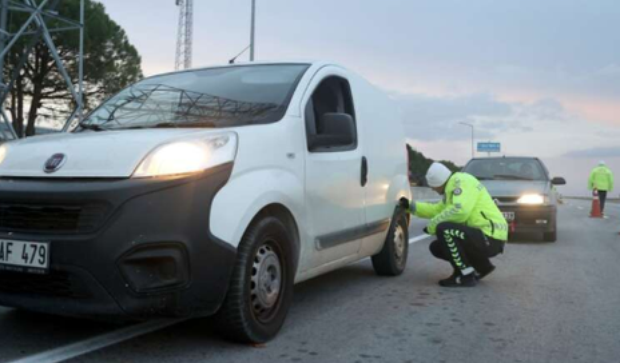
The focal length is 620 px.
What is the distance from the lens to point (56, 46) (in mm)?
27119

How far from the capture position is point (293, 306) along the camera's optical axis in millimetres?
4528

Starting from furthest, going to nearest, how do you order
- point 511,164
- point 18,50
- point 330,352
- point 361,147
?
point 18,50 → point 511,164 → point 361,147 → point 330,352

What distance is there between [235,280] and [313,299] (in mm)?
1668

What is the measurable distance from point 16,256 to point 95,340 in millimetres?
736

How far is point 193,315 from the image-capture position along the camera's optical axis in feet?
10.1

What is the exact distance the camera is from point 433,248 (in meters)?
5.84

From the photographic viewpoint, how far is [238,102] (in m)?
3.99

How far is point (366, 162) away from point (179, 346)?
2.23m

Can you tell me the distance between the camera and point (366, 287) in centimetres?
542

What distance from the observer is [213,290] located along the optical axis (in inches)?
122

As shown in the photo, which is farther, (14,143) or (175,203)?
(14,143)

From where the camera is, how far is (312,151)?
4.06m

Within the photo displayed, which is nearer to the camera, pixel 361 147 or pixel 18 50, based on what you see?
pixel 361 147

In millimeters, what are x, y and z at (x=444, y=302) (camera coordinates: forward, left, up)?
(4887, -1043, -940)

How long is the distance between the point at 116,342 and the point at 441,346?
5.99 ft

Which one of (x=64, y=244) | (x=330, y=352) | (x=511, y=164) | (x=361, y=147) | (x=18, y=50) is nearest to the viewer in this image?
(x=64, y=244)

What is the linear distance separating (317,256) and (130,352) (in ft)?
4.62

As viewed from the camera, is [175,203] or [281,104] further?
[281,104]

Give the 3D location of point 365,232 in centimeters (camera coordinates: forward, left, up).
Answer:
(502, -44, -41)

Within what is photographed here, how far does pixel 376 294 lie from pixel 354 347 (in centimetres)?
165

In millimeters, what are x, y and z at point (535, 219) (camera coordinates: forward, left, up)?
(9644, -3453, -582)

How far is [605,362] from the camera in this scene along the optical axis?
11.0 feet
